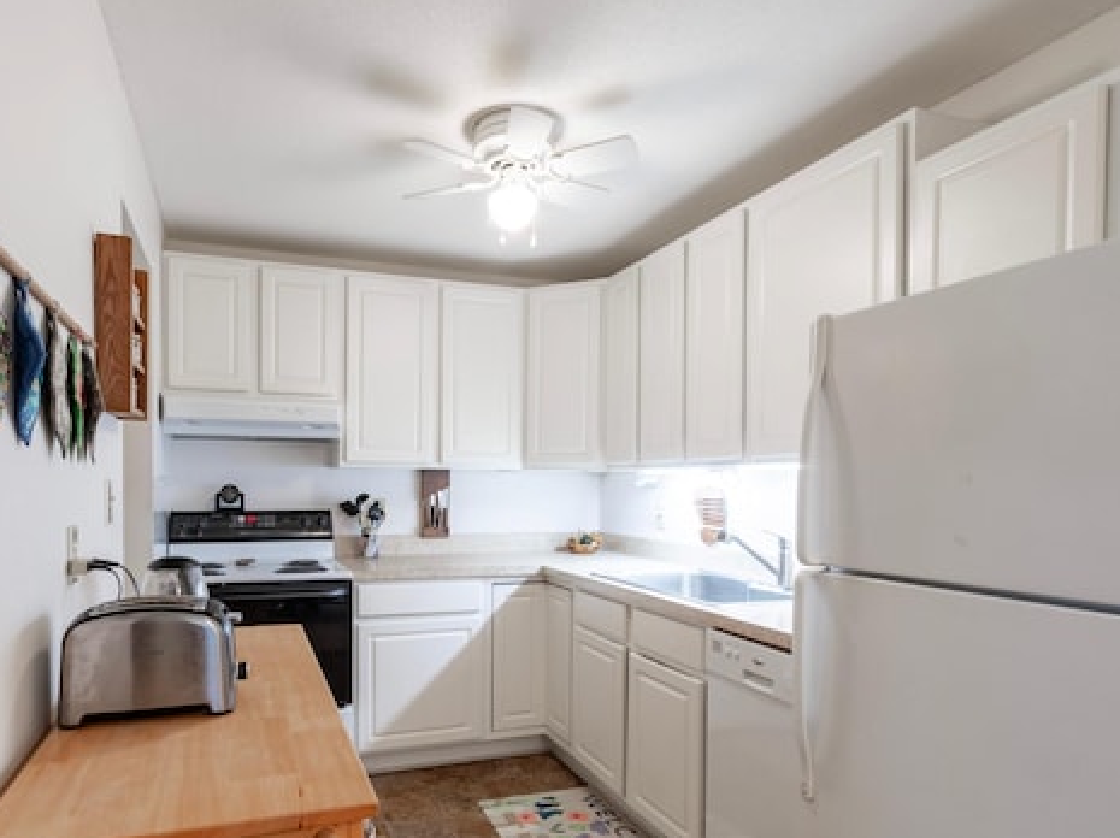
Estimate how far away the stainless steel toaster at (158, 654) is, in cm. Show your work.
Endpoints: (59, 662), (239, 662)
Real span: about 33.5 cm
Span in pixels = 239 - 59 = 180 px
Focal length: about 690 px
Distance from the camera = focal length * real span / span in pixels = 690 * 33.5 / 180 = 128.4 cm
